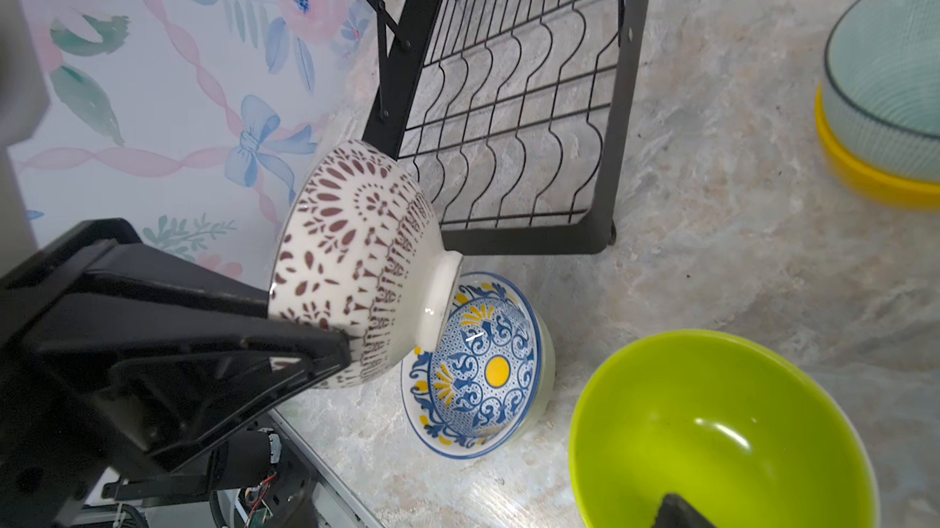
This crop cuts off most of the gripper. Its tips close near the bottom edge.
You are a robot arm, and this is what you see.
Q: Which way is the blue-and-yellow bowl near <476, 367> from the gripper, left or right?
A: left
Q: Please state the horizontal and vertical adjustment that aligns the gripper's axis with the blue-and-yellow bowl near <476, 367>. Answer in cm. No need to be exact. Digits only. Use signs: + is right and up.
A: -1, -9
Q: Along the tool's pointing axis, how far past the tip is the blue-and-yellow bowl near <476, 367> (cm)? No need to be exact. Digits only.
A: 19
